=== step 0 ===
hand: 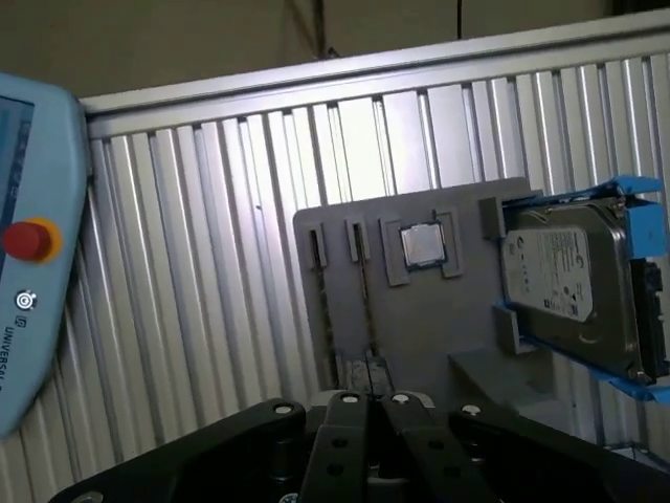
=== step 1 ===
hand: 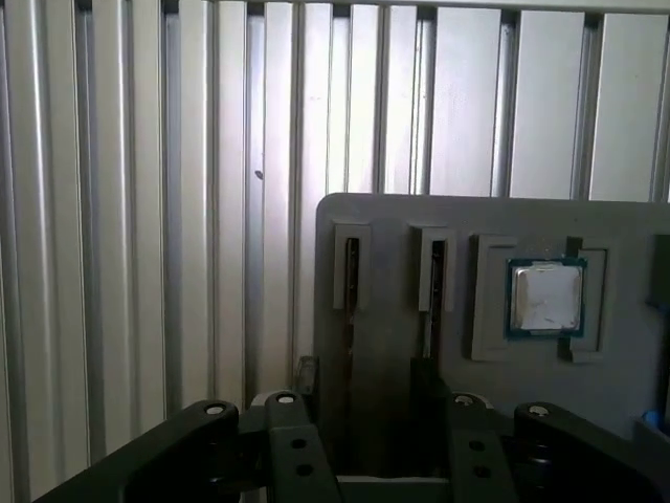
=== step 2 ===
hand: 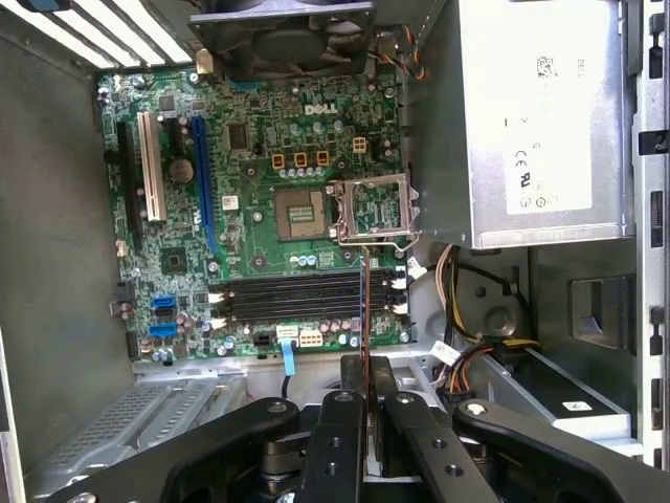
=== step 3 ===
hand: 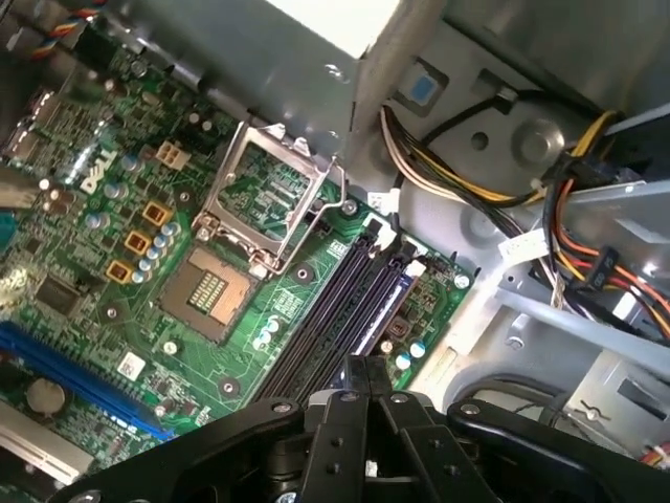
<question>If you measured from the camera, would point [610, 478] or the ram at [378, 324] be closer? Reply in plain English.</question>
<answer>When point [610, 478] and the ram at [378, 324] are compared by distance to the camera, the closer is point [610, 478].</answer>
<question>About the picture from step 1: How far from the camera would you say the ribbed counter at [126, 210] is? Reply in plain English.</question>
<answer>In camera coordinates, the ribbed counter at [126, 210] has a depth of 0.200 m.</answer>
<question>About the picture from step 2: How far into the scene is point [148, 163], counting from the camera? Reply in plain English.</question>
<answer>Point [148, 163] lies at roughly 0.329 m from the camera.</answer>
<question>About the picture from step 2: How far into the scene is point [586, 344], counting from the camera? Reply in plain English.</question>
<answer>The depth of point [586, 344] is 0.264 m.</answer>
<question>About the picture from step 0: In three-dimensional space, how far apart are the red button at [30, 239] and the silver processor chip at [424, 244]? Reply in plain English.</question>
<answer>The distance from the red button at [30, 239] to the silver processor chip at [424, 244] is 0.306 m.</answer>
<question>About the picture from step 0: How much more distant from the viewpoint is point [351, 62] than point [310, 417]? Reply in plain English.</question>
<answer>From the camera, point [351, 62] is more distant than point [310, 417] by 0.239 m.</answer>
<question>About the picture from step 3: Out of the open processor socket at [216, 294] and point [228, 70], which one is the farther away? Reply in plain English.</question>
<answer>In terms of distance to the camera, between the open processor socket at [216, 294] and point [228, 70] the larger belongs to the open processor socket at [216, 294].</answer>
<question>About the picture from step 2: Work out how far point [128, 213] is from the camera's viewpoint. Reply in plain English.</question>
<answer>In camera coordinates, point [128, 213] has a depth of 0.339 m.</answer>
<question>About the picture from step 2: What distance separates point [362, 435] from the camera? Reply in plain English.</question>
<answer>The camera is separated from point [362, 435] by 0.096 m.</answer>
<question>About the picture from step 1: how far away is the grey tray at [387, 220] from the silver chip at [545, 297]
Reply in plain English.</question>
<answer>The direct distance between the silver chip at [545, 297] and the grey tray at [387, 220] works out to 0.079 m.</answer>
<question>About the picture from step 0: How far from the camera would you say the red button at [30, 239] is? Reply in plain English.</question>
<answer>From the lens, the red button at [30, 239] is about 0.310 m away.</answer>
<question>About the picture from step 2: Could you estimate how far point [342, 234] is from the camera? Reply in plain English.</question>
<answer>The camera is separated from point [342, 234] by 0.344 m.</answer>
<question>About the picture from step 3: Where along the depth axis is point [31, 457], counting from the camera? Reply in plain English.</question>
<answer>Judging by eye, point [31, 457] is 0.214 m from the camera.</answer>
